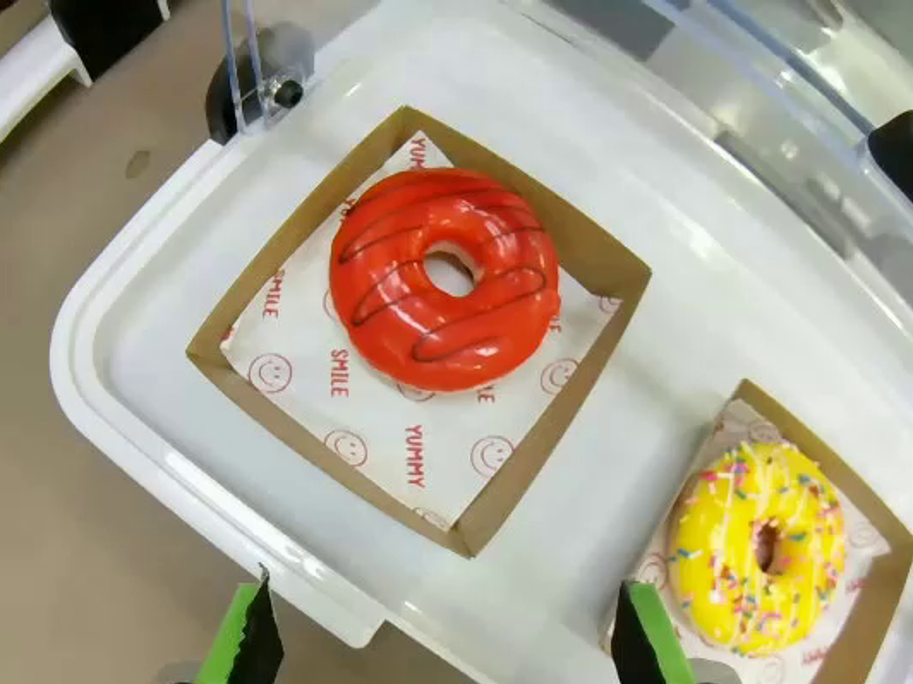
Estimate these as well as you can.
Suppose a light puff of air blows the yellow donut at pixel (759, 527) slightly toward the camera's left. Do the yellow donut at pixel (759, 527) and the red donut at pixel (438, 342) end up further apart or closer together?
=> closer together
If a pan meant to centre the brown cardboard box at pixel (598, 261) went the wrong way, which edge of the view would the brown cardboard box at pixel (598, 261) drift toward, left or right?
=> right
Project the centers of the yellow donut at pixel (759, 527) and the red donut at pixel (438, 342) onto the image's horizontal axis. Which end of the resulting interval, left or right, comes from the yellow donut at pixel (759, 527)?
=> right
